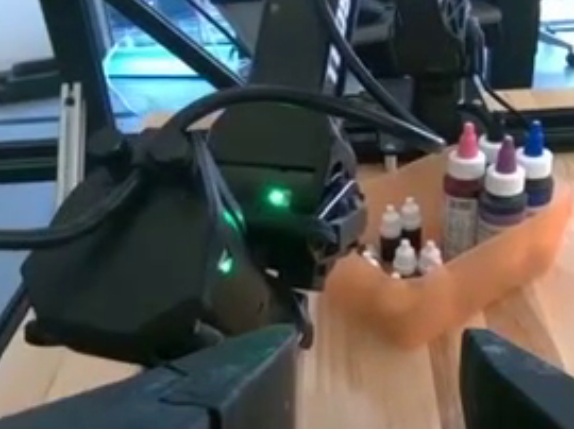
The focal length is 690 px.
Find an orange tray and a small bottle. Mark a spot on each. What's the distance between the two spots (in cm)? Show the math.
Orange tray: at (415, 309), depth ≈ 46.9 cm
Small bottle: at (504, 181), depth ≈ 48.8 cm
Difference in the image plane ≈ 11.0 cm
Depth difference = 48.8 − 46.9 = 1.9 cm
Distance = √(difference in the image plane² + depth difference²) = √(11.0² + 1.9²) = 11.2 cm
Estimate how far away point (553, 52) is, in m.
3.342
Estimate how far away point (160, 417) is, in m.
0.063
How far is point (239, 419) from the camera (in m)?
0.071
